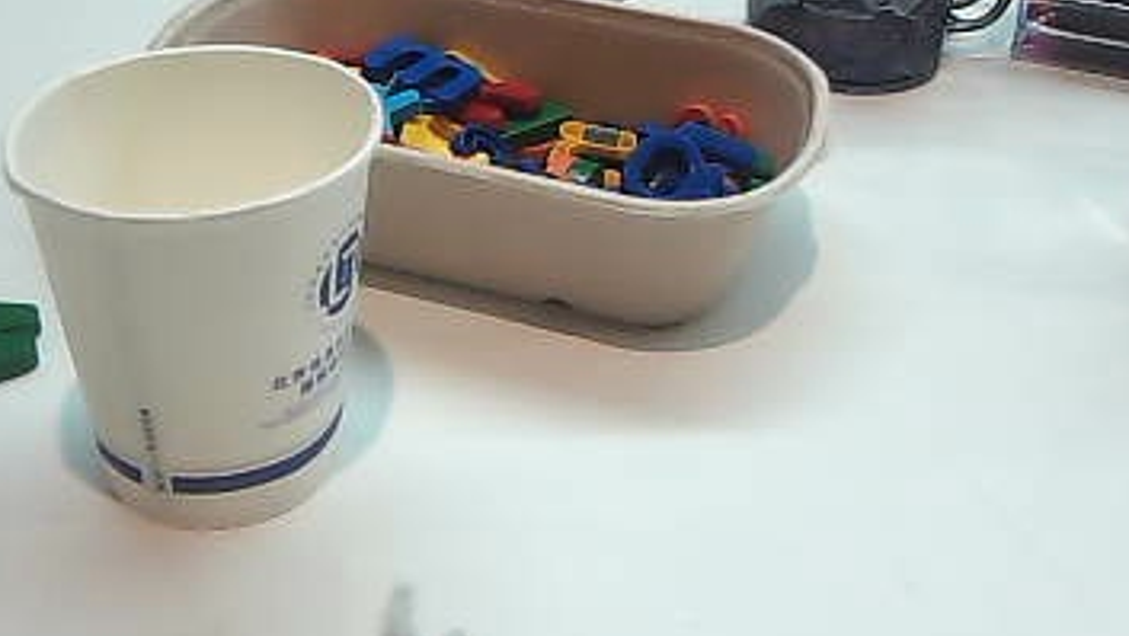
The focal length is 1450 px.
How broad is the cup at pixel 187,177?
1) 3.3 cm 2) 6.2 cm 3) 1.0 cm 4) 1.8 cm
2
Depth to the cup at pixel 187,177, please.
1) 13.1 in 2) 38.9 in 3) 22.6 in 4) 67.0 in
1
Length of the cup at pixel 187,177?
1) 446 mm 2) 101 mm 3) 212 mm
2
